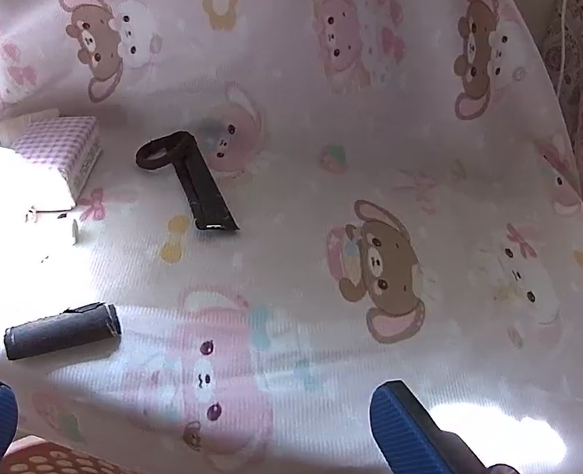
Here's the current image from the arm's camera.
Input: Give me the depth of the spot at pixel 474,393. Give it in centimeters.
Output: Approximately 17.1 cm
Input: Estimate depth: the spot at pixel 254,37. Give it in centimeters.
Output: Approximately 25.8 cm
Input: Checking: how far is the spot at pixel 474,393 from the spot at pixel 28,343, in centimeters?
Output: Approximately 19.3 cm
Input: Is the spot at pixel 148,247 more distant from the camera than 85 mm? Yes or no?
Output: Yes
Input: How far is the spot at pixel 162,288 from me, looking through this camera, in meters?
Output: Approximately 0.191 m
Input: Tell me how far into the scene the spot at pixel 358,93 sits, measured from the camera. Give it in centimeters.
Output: Approximately 27.9 cm
